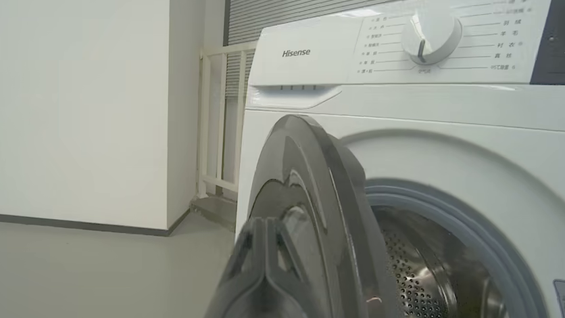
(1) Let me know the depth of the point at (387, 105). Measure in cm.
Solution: Approx. 42.5 centimeters
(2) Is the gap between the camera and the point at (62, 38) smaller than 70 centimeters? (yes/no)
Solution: No
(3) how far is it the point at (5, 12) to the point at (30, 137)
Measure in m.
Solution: Approx. 0.552 meters
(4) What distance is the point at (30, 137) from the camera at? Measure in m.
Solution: Approx. 1.484 meters
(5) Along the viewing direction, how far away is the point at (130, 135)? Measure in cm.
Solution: Approx. 154.5 centimeters
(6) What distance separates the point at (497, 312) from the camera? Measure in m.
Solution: Approx. 0.353 meters
